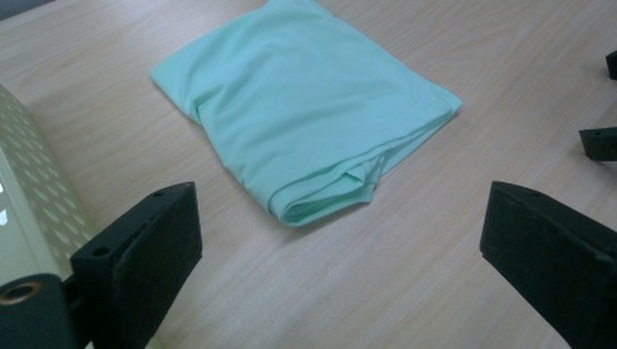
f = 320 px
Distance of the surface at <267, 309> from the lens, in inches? 7.0
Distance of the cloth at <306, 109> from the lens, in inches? 9.3
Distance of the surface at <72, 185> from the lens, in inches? 8.7
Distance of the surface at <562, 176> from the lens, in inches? 8.6
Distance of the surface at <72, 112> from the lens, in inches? 10.1
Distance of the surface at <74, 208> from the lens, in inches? 7.5
